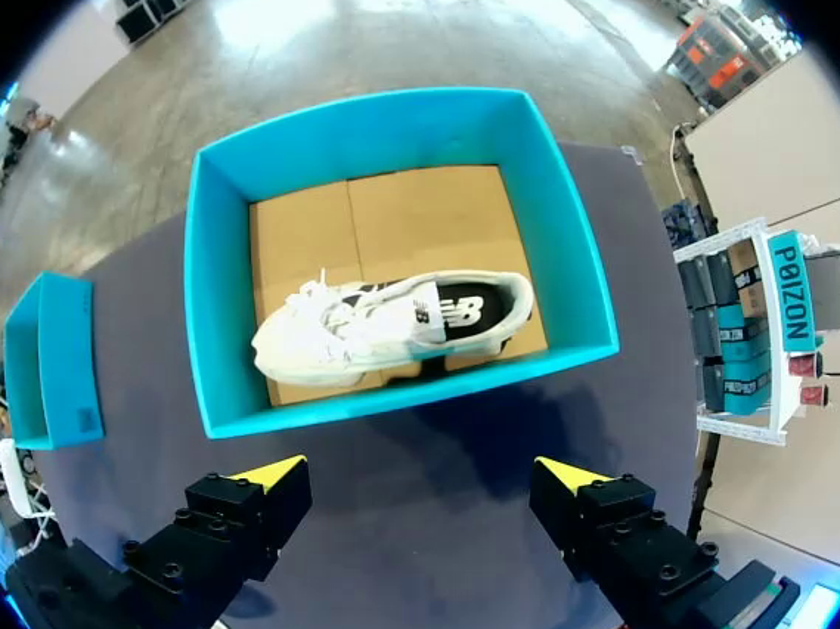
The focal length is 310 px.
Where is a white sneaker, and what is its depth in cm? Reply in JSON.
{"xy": [334, 334], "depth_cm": 27.6}
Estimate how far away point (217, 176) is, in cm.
26.1
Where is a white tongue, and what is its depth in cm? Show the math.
Pixel: (403, 318)
Edges: (371, 324), (441, 311)
Span in the image = √((441 - 371)² + (324 - 311)²) = 71 px
Real span ≈ 6.1 cm
Distance from the camera = focal length · real span / span in the image = 310 · 6.1 / 71 = 26.6 cm
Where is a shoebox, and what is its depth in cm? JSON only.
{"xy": [399, 135], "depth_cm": 29.6}
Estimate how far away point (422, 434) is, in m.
0.365
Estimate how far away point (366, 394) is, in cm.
28.3
